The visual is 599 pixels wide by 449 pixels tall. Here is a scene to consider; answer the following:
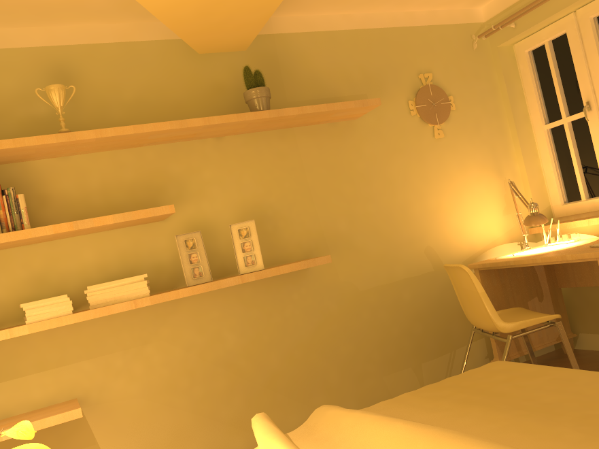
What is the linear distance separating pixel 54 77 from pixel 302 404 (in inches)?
84.3

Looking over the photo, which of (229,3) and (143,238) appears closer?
(229,3)

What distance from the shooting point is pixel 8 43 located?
2939mm

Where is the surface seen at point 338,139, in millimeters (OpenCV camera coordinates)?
(232, -511, 3613)

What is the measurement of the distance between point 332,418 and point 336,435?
0.35ft

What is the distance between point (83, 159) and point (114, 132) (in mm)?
328

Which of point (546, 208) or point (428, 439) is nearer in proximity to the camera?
point (428, 439)

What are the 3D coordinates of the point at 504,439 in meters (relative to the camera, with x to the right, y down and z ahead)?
(0.55, 0.57, 1.61)

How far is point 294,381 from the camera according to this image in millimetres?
3310

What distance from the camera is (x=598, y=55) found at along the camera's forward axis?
3606 mm

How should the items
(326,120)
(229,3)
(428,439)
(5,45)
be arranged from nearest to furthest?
(428,439)
(229,3)
(5,45)
(326,120)

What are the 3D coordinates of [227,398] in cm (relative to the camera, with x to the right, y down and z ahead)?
(-38, 91, 315)

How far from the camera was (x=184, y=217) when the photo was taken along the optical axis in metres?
3.18

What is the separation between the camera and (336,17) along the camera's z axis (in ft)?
12.2

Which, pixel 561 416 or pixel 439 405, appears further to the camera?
pixel 439 405

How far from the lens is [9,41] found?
2.94 meters

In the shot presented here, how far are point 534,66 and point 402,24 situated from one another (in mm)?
961

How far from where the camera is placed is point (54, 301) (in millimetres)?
2621

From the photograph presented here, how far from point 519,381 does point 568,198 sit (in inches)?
90.5

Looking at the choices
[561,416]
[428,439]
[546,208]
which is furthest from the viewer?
[546,208]

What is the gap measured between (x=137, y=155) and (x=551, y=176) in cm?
271

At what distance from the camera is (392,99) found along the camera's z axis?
12.5 feet

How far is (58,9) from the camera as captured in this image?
2869 millimetres
